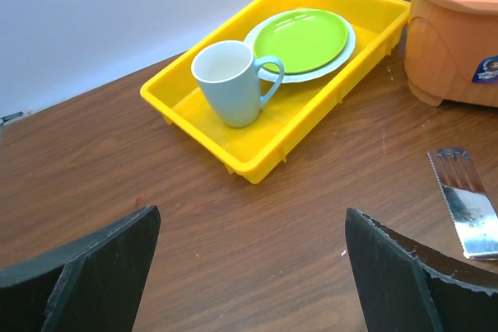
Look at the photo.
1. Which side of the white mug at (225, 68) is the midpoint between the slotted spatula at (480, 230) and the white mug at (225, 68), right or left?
Right.
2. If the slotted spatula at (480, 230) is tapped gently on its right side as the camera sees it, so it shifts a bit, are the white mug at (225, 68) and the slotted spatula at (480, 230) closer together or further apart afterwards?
Closer together.
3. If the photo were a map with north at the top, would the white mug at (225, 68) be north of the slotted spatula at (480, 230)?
Yes.
